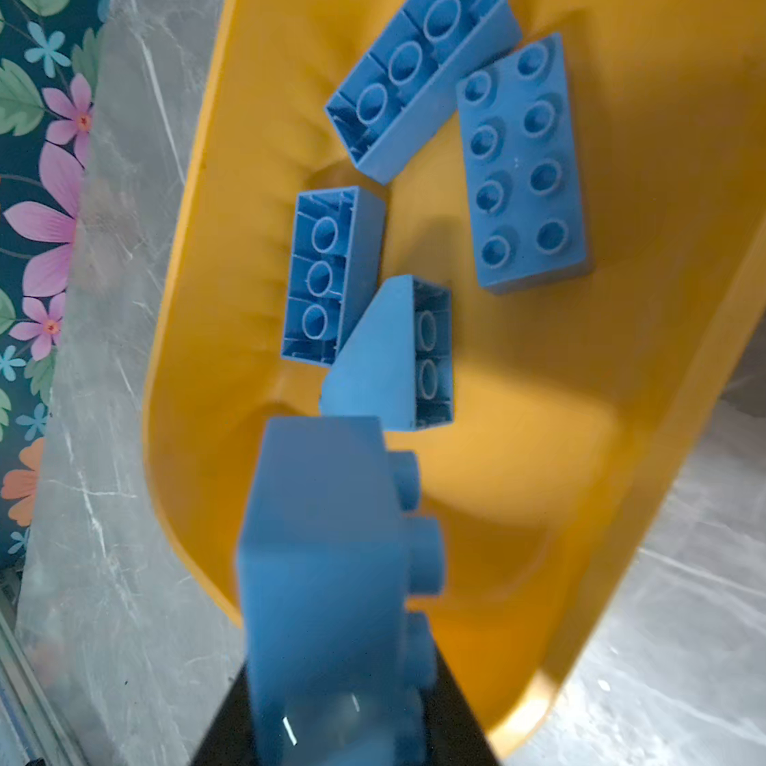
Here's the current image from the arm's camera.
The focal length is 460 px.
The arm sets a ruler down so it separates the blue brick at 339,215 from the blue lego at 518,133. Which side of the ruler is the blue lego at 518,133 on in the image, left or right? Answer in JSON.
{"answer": "right"}
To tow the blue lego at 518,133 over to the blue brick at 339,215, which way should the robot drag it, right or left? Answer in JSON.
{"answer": "left"}
